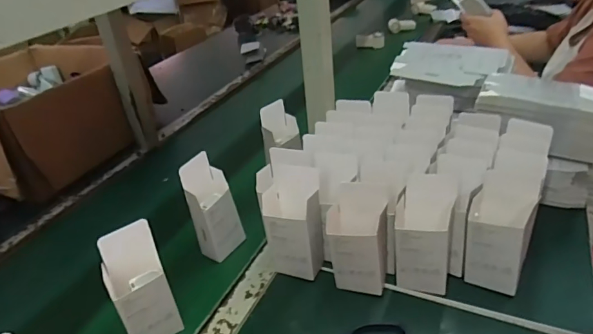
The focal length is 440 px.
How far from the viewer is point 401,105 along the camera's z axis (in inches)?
28.69

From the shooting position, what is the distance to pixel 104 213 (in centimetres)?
79.7

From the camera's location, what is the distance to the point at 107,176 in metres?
0.906

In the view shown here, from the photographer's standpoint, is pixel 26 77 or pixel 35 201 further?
pixel 26 77

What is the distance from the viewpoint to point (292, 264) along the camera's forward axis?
61.5cm

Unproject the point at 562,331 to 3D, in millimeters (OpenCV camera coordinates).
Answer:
(311, 193, 517)

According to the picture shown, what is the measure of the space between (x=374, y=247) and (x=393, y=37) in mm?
1205

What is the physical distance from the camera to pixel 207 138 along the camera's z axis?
101.9 centimetres

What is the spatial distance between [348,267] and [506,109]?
340 mm

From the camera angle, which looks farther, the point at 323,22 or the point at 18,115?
the point at 18,115

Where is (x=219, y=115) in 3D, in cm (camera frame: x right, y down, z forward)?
(-19.6, -13.2, 112.3)

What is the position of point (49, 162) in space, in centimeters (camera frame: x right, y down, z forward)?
(-47.2, -0.8, 84.7)

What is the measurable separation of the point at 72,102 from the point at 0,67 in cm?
38.0

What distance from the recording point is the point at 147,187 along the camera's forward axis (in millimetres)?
859

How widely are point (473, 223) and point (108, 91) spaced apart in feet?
2.474

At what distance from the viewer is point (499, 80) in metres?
0.703

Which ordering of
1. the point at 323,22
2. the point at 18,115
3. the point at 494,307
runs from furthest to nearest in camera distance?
the point at 18,115 > the point at 323,22 > the point at 494,307

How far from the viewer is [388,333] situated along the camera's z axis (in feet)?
1.745

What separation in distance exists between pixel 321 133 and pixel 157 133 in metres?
0.531

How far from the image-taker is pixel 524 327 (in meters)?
0.537

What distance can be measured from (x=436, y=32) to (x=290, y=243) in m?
1.084

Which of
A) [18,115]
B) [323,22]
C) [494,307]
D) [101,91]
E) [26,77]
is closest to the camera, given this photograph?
[494,307]

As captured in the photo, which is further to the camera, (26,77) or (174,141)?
(26,77)
